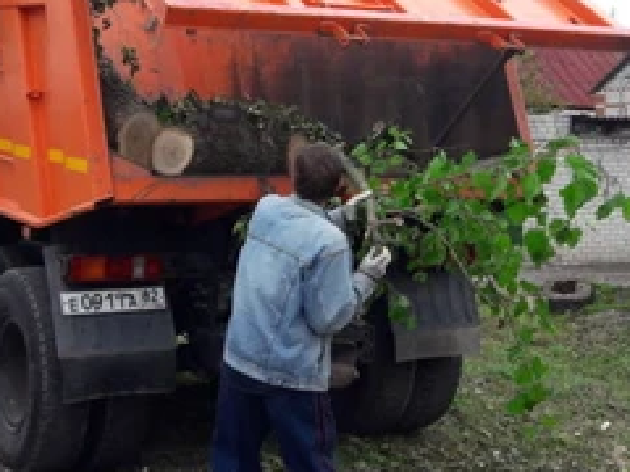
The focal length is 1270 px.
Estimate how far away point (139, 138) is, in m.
5.625
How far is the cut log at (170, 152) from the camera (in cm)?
562.1
